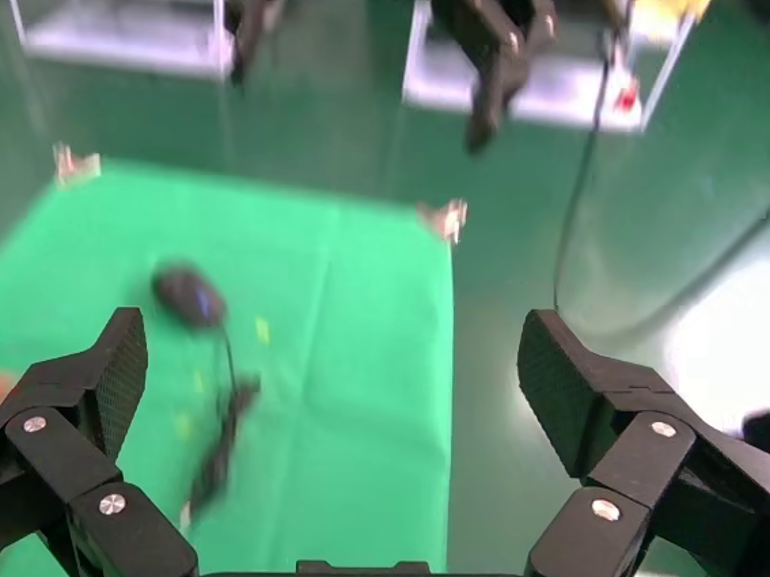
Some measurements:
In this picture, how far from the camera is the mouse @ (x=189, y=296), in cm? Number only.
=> 65.2
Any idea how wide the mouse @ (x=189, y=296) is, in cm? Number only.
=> 5.3
